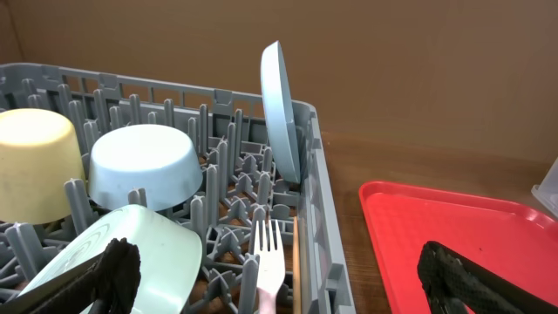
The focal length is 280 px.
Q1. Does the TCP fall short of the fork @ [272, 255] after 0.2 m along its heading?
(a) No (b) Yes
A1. a

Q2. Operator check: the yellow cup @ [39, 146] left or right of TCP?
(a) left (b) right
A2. a

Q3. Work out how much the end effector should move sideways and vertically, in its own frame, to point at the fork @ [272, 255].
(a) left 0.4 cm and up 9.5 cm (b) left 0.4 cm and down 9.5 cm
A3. b

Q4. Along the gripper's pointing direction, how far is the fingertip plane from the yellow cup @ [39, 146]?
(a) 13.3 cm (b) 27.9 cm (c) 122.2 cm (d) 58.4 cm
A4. a

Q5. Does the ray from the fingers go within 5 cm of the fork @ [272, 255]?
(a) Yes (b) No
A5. b

